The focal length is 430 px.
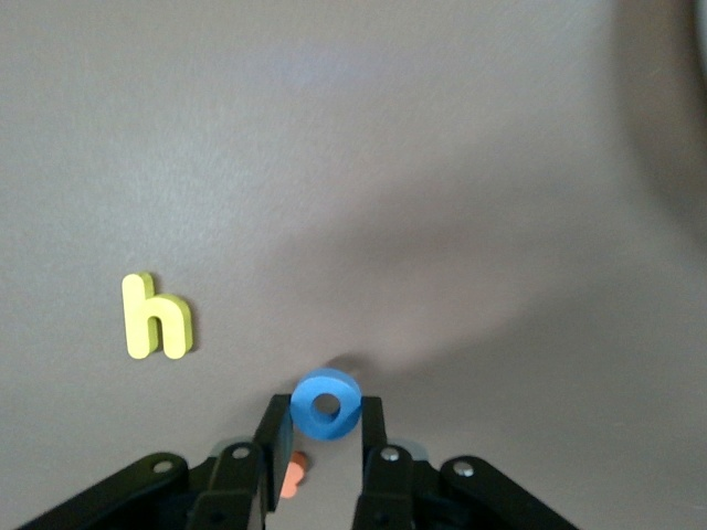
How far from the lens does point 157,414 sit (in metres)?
0.179

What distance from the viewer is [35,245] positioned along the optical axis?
171 millimetres

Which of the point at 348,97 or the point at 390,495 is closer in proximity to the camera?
the point at 390,495

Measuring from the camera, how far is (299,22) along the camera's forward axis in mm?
158

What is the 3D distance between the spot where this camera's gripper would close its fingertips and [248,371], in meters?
0.039

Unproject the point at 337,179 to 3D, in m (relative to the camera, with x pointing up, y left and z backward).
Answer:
(0.034, 0.007, -0.165)

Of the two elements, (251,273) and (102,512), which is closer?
(102,512)

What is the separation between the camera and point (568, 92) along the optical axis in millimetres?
158

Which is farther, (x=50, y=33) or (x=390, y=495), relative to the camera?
(x=50, y=33)

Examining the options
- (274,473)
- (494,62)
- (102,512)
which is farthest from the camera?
(494,62)

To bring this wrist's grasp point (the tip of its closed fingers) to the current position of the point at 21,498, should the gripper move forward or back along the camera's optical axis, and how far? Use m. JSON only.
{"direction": "forward", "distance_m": 0.022}

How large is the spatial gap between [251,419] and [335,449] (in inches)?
1.48

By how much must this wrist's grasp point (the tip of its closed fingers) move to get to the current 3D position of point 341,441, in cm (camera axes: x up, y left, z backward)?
(-1.3, -0.5, -1.5)

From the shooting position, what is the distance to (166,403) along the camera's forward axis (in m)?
0.178

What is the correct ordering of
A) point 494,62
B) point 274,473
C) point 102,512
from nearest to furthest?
point 102,512, point 274,473, point 494,62

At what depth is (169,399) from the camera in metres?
0.178

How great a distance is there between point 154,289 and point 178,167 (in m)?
0.050

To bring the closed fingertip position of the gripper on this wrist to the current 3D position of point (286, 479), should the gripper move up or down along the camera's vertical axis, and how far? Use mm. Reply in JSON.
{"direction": "down", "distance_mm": 24}

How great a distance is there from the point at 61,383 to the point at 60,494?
51 mm

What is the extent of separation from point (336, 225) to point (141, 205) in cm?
7.7

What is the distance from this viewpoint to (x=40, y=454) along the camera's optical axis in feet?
0.599

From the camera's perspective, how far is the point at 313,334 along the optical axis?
0.566ft

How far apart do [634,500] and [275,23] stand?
240mm

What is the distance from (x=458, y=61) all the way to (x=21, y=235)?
0.607 ft

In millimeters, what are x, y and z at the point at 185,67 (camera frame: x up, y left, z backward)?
(75, 65, -161)

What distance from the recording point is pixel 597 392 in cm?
17.3

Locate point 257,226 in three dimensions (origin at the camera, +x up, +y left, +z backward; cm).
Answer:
(1.6, 3.9, -16.8)
